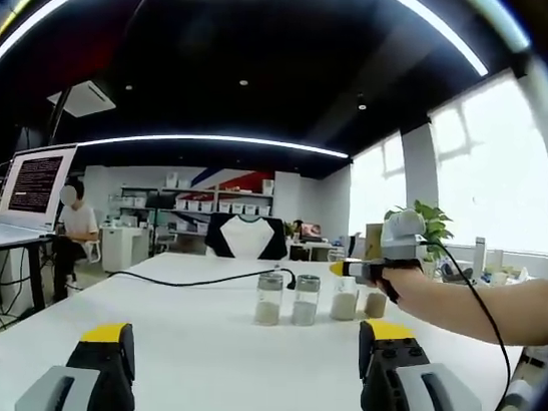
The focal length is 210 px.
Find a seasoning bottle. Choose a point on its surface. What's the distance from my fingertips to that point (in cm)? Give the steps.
Where the fingertips would meet: at (244, 313), depth ~ 12.4 cm
Seasoning bottle: at (271, 282), depth ~ 35.1 cm
Forward = object depth - fingertip depth = 35.1 - 12.4 = 22.7 cm
Right of the fingertips ~ 4.2 cm
Down from the fingertips ~ 3.5 cm
Distance = sqrt(forward**2 + right**2 + down**2) = sqrt(22.7**2 + 4.2**2 + 3.5**2) = 23.3 cm
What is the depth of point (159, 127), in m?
3.324
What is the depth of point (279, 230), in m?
1.268
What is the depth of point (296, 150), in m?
4.275
